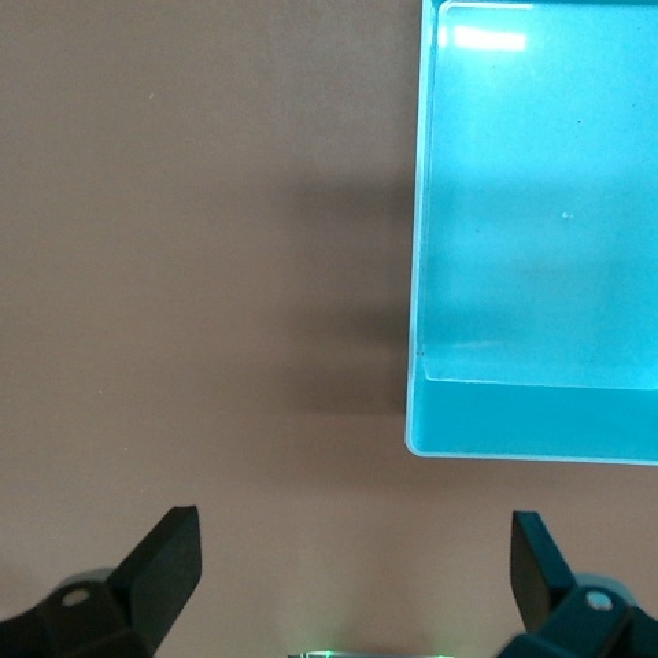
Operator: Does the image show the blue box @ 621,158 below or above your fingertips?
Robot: above
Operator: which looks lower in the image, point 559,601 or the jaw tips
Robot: point 559,601
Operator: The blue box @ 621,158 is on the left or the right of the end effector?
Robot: right
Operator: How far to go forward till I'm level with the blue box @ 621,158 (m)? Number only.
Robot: 0.254
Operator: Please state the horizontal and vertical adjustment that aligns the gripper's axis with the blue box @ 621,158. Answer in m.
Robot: right: 0.184 / up: 0.162
